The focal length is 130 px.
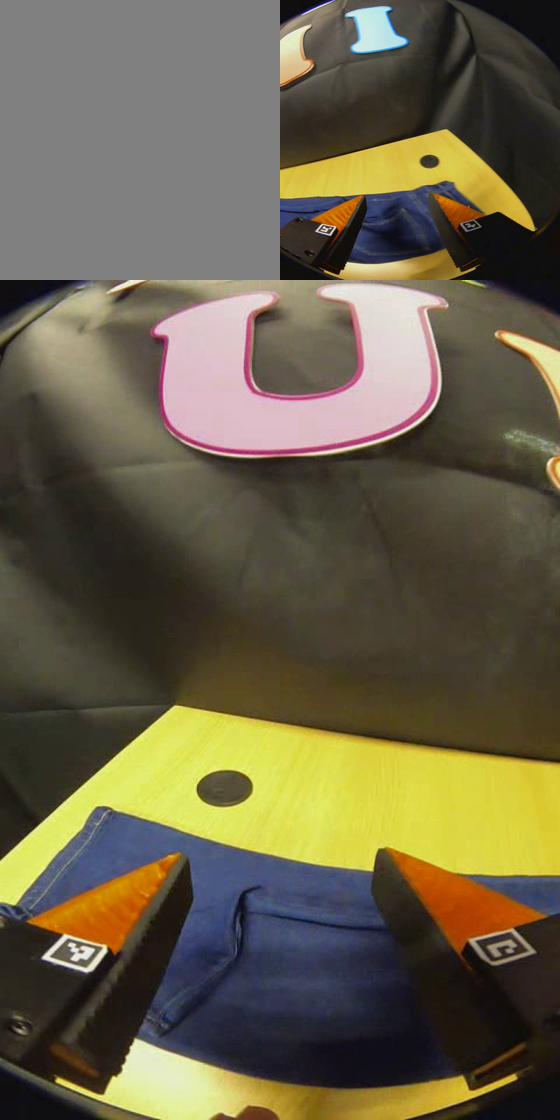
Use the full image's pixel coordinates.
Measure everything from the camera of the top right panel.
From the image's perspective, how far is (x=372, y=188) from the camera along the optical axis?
0.26m

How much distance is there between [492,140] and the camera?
1.833 ft

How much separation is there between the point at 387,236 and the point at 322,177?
28.2 centimetres

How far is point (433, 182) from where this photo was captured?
0.27 m

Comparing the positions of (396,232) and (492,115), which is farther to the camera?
(492,115)

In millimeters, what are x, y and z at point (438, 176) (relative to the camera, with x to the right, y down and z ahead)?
(46, 98, 286)

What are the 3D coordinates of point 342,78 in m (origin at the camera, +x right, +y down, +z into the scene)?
(-0.208, -0.202, 0.263)

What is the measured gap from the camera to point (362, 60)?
264 millimetres

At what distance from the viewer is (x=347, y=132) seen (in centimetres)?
35.0

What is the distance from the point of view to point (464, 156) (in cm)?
33.8

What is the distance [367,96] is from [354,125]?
112 mm

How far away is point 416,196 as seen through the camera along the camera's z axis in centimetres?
23.8

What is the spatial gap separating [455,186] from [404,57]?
1.418 ft

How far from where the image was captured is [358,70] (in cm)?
27.5

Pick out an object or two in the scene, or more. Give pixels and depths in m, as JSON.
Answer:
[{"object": "jeans", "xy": [389, 221], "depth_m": 0.182}]

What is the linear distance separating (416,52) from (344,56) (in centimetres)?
23.1

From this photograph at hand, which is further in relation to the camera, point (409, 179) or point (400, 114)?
point (400, 114)

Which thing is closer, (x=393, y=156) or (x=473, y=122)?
(x=393, y=156)
